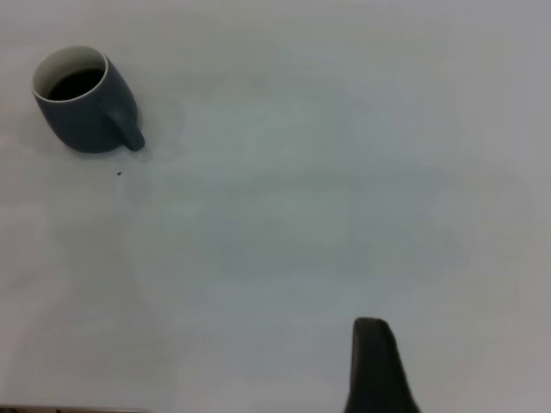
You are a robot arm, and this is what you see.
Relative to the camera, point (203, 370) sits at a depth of 19 in.
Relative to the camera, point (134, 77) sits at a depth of 26 in.
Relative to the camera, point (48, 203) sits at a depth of 23 in.
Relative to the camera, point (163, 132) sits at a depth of 24 in.
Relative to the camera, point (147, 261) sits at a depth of 21 in.
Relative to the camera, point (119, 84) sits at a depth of 22 in.
